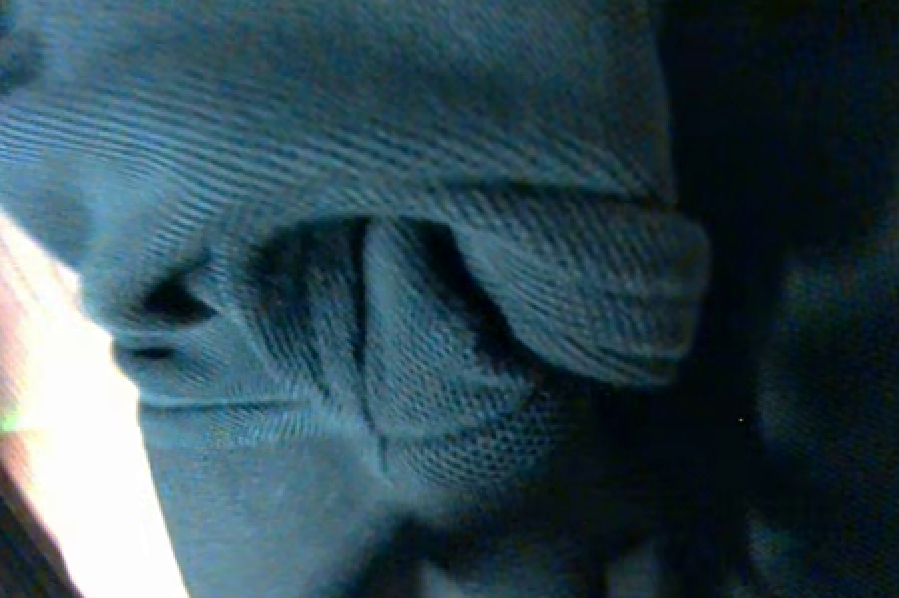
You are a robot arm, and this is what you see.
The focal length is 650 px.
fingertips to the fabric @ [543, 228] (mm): 47
